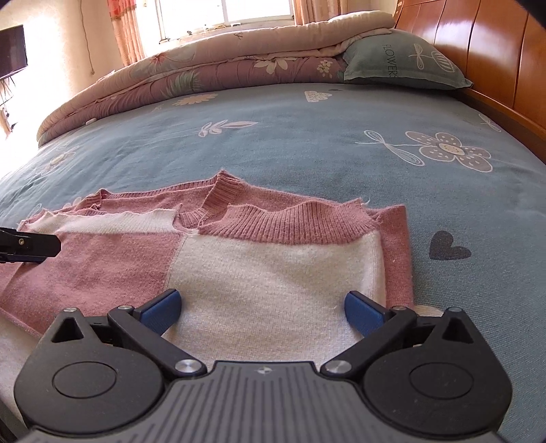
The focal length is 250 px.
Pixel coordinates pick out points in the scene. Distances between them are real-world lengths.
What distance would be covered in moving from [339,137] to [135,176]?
314 mm

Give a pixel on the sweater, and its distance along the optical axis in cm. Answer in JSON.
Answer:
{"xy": [273, 266], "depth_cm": 16.1}

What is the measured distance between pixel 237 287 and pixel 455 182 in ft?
0.916

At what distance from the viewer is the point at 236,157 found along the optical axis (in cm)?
33.0

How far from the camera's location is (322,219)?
18.4 centimetres

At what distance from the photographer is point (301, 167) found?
28.9 centimetres

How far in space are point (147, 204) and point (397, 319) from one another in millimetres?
262

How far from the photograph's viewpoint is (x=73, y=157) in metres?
0.504

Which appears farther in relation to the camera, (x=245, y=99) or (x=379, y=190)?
(x=245, y=99)

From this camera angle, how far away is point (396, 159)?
288mm

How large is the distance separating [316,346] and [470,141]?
47.4 cm

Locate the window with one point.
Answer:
[222,13]

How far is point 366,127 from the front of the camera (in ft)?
1.251

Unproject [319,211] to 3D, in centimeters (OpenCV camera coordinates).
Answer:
(4.2, -1.7, 19.0)

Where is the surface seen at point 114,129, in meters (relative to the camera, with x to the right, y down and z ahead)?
(-0.452, -0.317, 0.625)

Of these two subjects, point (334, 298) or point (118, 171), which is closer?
point (334, 298)

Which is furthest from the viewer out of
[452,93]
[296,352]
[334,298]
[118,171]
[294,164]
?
[452,93]

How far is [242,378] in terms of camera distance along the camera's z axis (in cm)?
5.4

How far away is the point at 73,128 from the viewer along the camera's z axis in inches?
35.81
